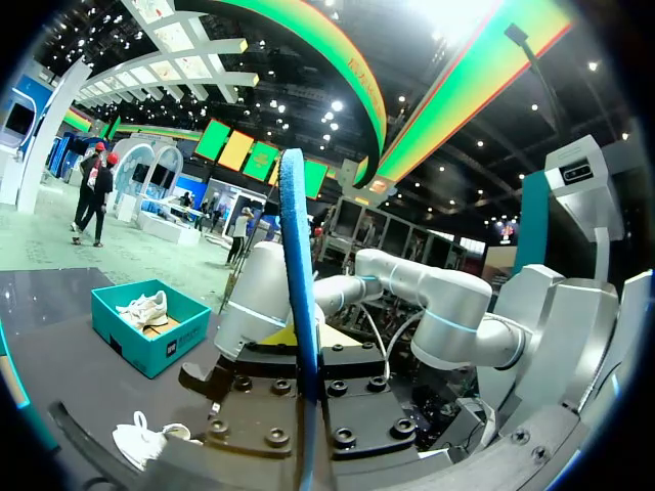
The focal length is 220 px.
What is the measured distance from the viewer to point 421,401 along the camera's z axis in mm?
1717

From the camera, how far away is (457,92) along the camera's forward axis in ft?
8.715

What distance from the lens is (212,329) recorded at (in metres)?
0.819

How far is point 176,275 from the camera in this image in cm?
310.9

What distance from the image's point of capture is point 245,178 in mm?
6985

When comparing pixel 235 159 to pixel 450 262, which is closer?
pixel 450 262

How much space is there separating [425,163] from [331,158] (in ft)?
10.484

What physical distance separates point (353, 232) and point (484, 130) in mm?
4332

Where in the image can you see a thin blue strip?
(297, 286)

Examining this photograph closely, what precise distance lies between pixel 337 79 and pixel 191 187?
5617 millimetres

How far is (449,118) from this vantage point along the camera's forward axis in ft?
10.881

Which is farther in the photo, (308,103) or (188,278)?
(308,103)

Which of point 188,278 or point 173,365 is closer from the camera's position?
point 173,365

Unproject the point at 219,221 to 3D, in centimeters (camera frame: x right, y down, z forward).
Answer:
(-342.1, -79.8, 679.2)

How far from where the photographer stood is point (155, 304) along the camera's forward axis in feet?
1.917

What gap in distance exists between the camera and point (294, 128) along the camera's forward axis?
6285mm

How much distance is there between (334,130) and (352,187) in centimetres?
195.0

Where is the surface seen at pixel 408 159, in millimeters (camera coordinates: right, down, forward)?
(2353, -2283, 5105)
